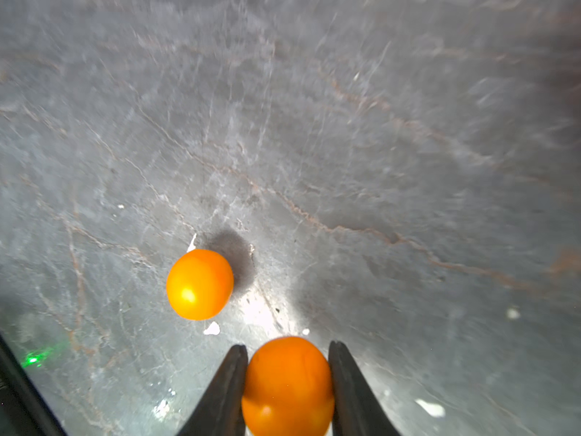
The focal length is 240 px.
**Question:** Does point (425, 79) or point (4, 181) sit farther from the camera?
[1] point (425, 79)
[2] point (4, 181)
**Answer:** [2] point (4, 181)

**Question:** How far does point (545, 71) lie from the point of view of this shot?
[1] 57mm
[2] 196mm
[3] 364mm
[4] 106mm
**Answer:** [4] 106mm

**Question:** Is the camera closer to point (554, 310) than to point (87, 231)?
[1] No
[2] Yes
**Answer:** [2] Yes

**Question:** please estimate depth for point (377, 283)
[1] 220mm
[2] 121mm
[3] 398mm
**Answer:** [2] 121mm

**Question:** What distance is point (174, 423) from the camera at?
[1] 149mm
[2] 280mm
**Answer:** [1] 149mm

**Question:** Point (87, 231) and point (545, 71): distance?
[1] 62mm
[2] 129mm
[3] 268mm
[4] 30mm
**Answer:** [3] 268mm

